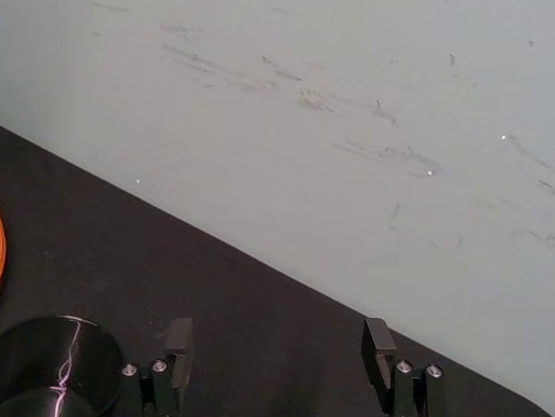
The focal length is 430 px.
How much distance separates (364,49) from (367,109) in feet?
0.16

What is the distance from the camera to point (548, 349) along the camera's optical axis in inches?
15.49

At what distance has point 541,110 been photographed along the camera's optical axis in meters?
0.33

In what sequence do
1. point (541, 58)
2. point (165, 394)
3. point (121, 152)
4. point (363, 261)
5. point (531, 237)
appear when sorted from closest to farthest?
point (165, 394) → point (541, 58) → point (531, 237) → point (363, 261) → point (121, 152)

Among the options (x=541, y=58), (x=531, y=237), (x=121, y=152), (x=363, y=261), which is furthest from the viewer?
(x=121, y=152)

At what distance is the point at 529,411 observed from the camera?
0.39 m

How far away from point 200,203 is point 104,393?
24.1 cm

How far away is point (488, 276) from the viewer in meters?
0.39

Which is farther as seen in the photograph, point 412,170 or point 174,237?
point 174,237

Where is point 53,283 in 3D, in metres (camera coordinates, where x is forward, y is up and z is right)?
(0.308, -0.056, -0.167)

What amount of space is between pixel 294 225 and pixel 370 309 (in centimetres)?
11.4

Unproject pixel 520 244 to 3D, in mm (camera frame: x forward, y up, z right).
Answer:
(369, -31, 208)

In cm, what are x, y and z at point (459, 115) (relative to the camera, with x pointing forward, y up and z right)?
(34.8, 7.5, 14.8)

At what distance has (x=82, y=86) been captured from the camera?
43.6 cm

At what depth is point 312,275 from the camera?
1.425 feet

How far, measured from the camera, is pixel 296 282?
42.6 cm

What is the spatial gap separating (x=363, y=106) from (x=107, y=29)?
10.23 inches

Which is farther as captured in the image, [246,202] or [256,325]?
[246,202]

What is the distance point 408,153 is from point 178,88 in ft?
0.73

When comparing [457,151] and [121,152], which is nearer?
[457,151]

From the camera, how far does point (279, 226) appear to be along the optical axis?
42.7 centimetres

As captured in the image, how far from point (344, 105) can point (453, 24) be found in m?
0.10

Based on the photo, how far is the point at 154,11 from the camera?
0.39m
